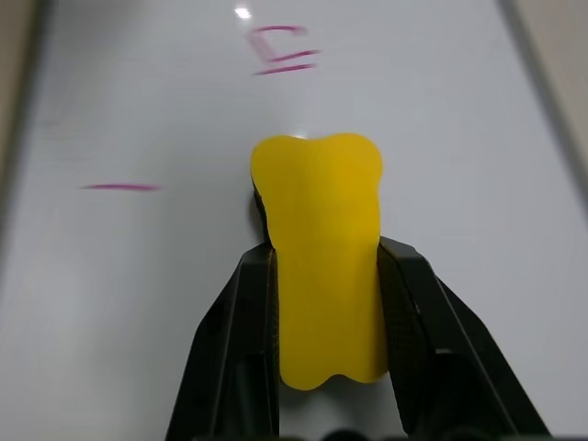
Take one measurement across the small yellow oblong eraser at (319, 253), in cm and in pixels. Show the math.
Actual size ~ 6.2 cm
Edges: (315, 140), (325, 380)
Size in the image = sqrt((325 - 315)**2 + (380 - 140)**2) = 240 px
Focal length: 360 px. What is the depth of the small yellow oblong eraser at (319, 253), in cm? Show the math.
Depth = focal length * actual size / size in the image = 360 * 6.2 / 240 = 9.3 cm
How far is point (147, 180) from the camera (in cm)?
11.4
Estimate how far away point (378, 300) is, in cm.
9.0
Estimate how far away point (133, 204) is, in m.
0.111
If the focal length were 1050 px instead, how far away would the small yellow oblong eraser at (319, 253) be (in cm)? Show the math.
Depth = focal length * actual size / size in the image = 1050 * 6.2 / 240 = 27.1 cm
